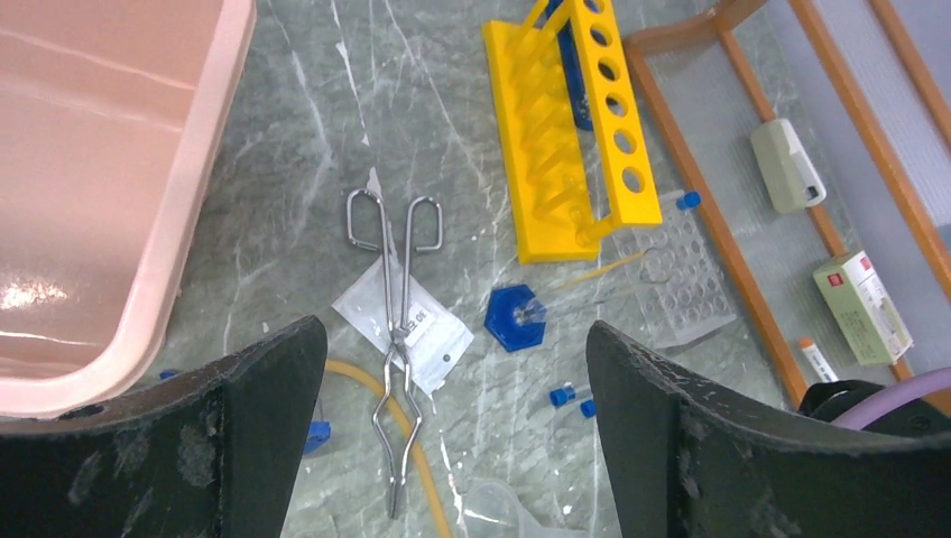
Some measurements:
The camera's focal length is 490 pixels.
Along the gripper's pointing direction, the metal scissors seen at x=396, y=333 lie ahead of the fingertips by 108 mm.
In the pointing direction, the distance still to close between the jaws and the amber tubing seen at x=424, y=476 is 20 mm.
Relative to the jaws, the side-to-side position of the pink tub seen at x=169, y=225 is 111 mm to the left.
From where the picture was taken, the white packet seen at x=437, y=342 is about 366 mm away.
The fingertips would draw level with the pink tub seen at x=169, y=225 after a forward move of 48 mm.
Compared with the fingertips, the metal scissors seen at x=396, y=333 sit off to the side by 52 mm to the left.
